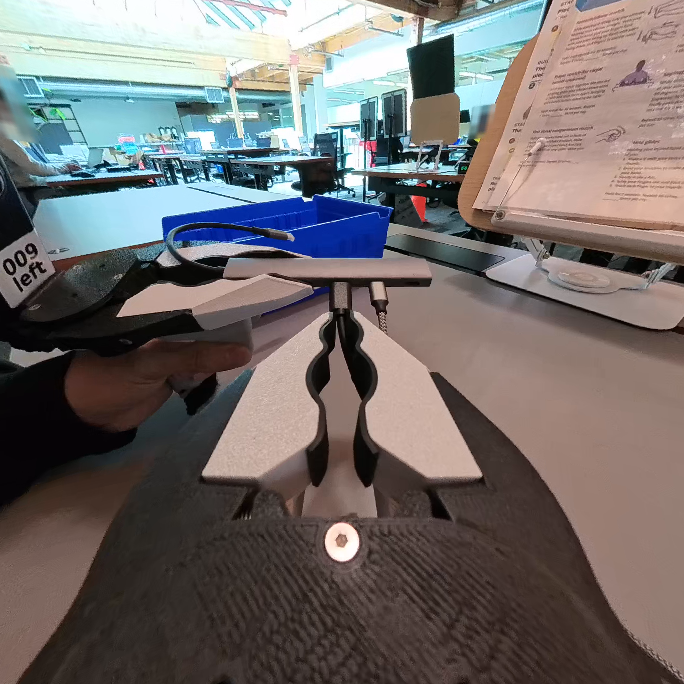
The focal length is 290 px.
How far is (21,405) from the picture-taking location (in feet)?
0.576

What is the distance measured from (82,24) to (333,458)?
24.095ft

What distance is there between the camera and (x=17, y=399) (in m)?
0.175

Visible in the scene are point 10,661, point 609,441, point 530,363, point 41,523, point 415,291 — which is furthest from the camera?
point 415,291

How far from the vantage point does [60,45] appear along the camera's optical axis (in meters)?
4.342

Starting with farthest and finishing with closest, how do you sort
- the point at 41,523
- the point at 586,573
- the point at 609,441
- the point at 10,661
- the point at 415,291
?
1. the point at 415,291
2. the point at 609,441
3. the point at 41,523
4. the point at 10,661
5. the point at 586,573

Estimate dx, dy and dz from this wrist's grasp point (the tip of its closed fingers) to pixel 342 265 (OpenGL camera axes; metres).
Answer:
(0.000, 0.030, -0.014)

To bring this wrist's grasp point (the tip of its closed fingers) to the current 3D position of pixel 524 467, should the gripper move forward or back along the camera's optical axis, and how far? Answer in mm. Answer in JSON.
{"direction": "back", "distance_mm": 86}

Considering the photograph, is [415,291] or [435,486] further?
[415,291]

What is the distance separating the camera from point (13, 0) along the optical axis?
12.483 feet

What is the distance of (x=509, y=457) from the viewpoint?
68 mm

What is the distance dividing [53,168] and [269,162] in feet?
5.824

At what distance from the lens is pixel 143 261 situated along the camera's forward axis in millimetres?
188

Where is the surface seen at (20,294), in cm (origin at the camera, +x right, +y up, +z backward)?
(-17.8, 2.6, -15.9)

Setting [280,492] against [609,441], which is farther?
[609,441]

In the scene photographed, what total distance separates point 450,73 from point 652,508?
2.040 m

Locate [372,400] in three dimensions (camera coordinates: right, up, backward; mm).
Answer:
(9, -17, -84)

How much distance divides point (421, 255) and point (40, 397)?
0.554m

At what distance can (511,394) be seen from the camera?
0.830 ft

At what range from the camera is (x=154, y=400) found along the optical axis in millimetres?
207

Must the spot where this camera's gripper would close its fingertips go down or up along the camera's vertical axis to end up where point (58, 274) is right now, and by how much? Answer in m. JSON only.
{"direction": "up", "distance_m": 0.028}

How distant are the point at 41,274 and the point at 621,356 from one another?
1.579 ft

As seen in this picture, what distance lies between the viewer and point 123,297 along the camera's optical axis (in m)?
0.164

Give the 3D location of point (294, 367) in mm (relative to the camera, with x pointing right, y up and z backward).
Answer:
(-16, -9, -95)

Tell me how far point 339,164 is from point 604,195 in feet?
18.006

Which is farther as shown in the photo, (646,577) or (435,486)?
(646,577)

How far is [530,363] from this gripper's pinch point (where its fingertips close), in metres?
0.234
